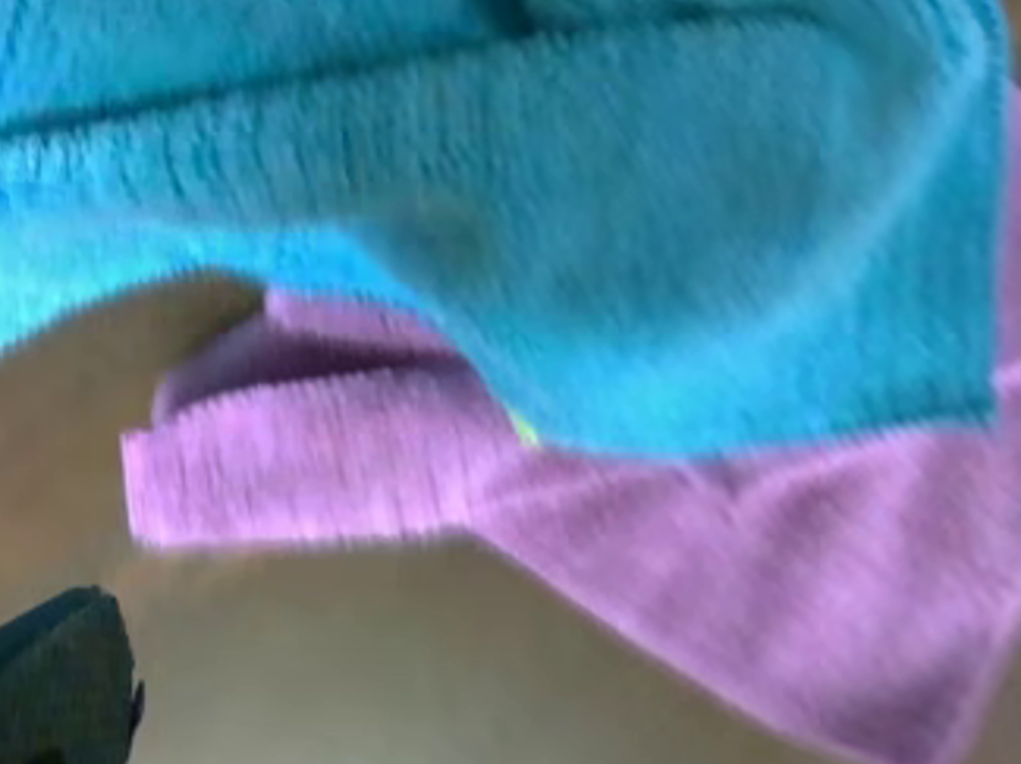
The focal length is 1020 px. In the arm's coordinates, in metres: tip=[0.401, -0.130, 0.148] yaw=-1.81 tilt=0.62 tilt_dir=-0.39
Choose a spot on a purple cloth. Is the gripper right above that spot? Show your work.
Purple cloth: pixel (818, 573)
Going straight down, the gripper lands at: (544, 550)
Error right in the picture ~ 0.067 m
Error up in the picture ~ -0.005 m
Picture right, in the arm's axes = (cos(yaw), sin(yaw)) = (cos(-1.81), sin(-1.81)) = (-0.237, -0.972)
Picture up, in the arm's axes = (-sin(yaw), cos(yaw)) = (0.972, -0.237)
Move = error right * picture right + error up * picture up = 0.067 * (-0.237, -0.972) + (-0.005) * (0.972, -0.237) = (-0.021, -0.064) m
Target = tip + move = (0.401, -0.130) + (-0.021, -0.064) = (0.380, -0.194) m
Distance to move = sqrt((-0.021)**2 + (-0.064)**2) = 0.067 m
Lined up (within 0.02 m)? 0.067 >= 0.02, so no
